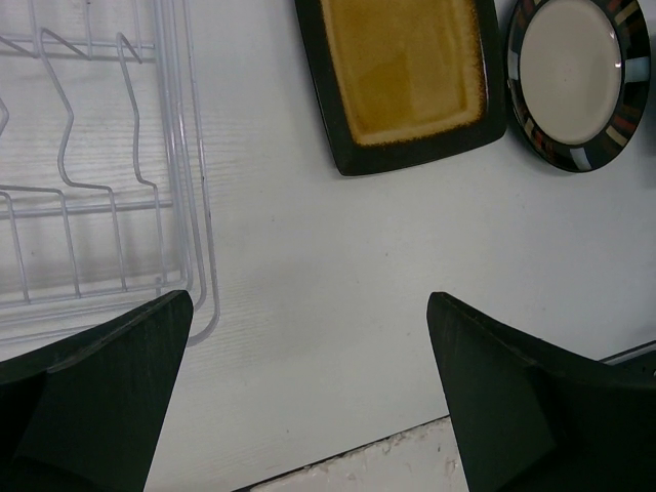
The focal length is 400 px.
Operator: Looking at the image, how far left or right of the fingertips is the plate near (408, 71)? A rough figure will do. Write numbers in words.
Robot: eighty-three millimetres to the right
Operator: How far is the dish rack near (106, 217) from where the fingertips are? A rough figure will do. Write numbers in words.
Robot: two hundred twenty-five millimetres
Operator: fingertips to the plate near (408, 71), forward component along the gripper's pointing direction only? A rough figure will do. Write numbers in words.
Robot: two hundred eighty-four millimetres
